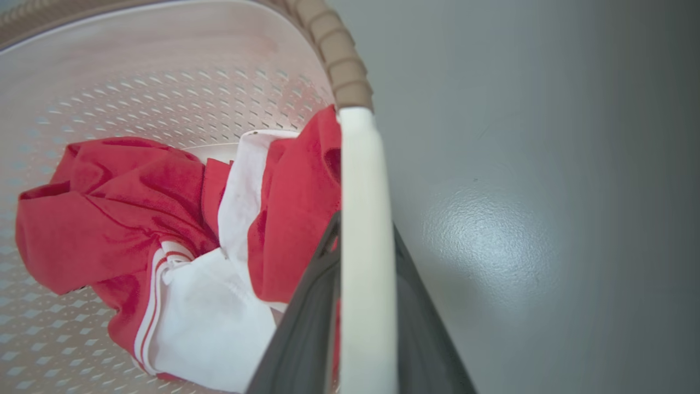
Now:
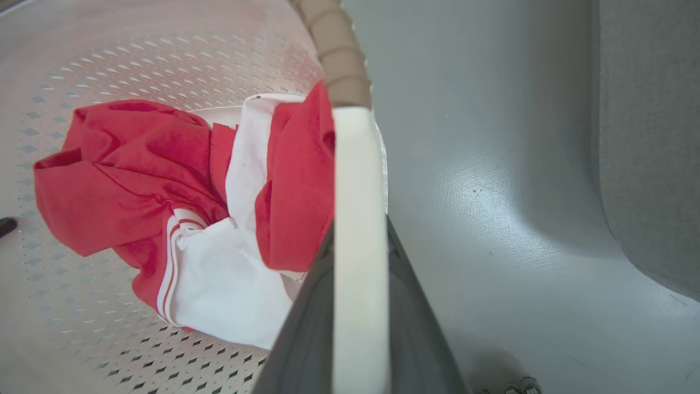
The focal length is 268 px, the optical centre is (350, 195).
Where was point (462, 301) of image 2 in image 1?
out of view
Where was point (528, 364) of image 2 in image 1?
out of view
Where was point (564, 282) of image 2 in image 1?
out of view
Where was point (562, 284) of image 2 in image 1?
out of view
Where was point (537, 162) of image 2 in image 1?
out of view
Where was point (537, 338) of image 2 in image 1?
out of view
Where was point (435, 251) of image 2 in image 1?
out of view
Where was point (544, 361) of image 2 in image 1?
out of view
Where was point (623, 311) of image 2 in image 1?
out of view
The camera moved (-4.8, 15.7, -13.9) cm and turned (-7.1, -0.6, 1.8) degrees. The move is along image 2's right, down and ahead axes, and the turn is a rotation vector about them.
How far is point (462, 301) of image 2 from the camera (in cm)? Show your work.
Same point in image 1: out of view, so can't triangulate
Estimated depth ≈ 32.5 cm
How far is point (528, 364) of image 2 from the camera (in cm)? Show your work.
Same point in image 1: out of view, so can't triangulate
Estimated depth ≈ 31.9 cm
